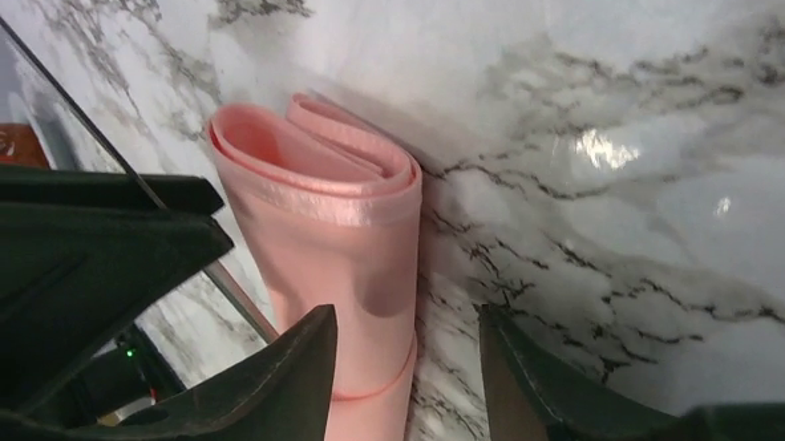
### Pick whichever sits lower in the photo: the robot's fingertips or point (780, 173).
the robot's fingertips

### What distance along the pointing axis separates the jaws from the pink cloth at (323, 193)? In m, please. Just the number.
0.017

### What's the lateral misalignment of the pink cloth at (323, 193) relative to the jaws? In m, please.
left 0.021

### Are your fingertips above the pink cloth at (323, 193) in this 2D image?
no

